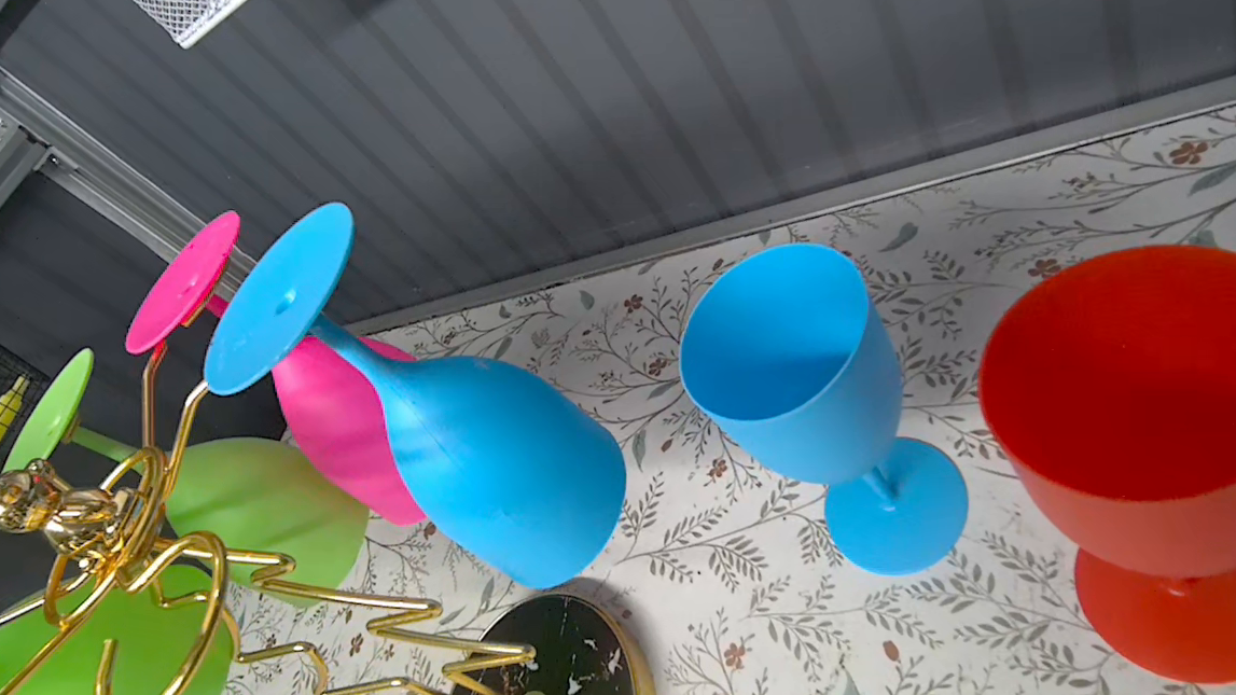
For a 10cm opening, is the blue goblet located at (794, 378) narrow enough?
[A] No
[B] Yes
B

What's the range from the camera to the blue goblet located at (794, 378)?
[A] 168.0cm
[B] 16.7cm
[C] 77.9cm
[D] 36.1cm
D

